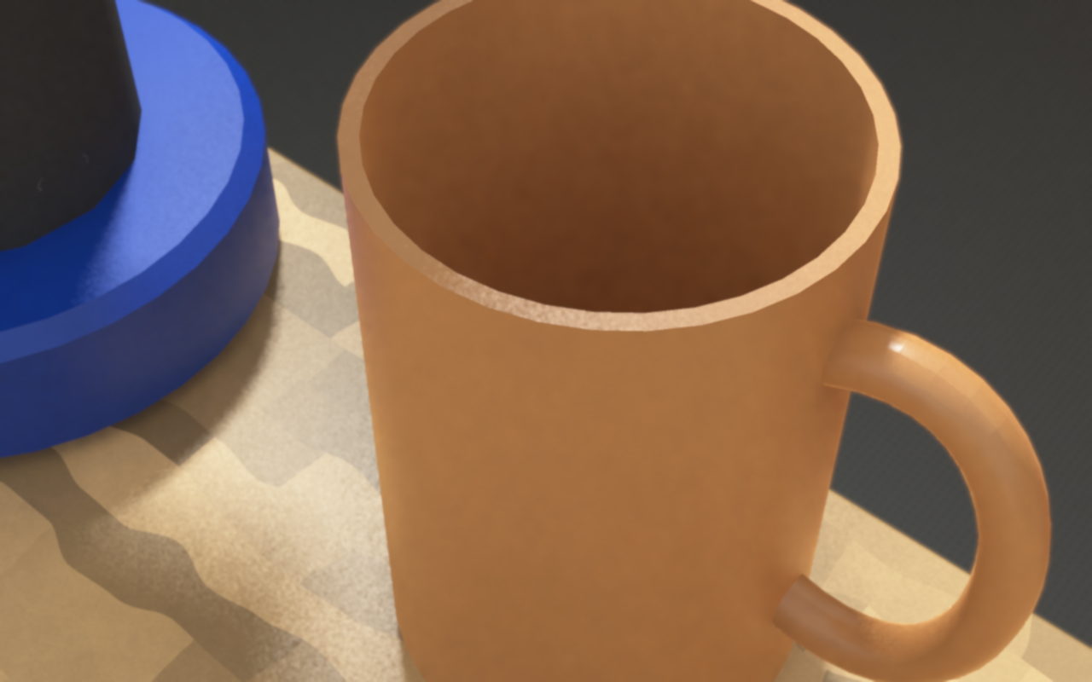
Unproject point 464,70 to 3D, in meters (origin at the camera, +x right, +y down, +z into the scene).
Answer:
(-0.013, -0.042, 0.250)

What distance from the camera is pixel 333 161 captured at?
1763 mm

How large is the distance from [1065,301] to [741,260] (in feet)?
4.70

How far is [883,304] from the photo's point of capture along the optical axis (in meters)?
1.62

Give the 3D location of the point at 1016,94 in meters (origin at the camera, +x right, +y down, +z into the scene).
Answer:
(0.544, -0.286, 1.845)

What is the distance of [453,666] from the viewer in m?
0.27

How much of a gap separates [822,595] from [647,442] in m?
0.07

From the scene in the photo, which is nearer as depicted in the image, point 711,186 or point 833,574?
point 711,186

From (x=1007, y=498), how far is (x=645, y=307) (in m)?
0.10

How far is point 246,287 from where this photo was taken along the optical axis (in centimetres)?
34.0

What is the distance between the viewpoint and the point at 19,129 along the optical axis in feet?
0.98

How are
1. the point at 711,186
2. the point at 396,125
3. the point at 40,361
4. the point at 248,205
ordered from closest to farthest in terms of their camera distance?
the point at 396,125, the point at 711,186, the point at 40,361, the point at 248,205

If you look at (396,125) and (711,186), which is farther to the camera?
(711,186)

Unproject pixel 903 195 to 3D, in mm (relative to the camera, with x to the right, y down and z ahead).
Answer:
(388, -158, 1728)

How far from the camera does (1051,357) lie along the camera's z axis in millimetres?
1571

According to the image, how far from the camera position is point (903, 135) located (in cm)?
179.6

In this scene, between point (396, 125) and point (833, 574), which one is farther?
point (833, 574)

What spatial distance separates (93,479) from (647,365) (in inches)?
6.32

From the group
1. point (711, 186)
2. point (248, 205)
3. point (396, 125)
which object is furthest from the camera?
point (248, 205)

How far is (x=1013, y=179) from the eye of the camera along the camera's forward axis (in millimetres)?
1746

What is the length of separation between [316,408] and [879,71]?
1635 mm

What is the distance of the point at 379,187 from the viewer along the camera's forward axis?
240mm

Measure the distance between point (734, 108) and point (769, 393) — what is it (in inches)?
2.48
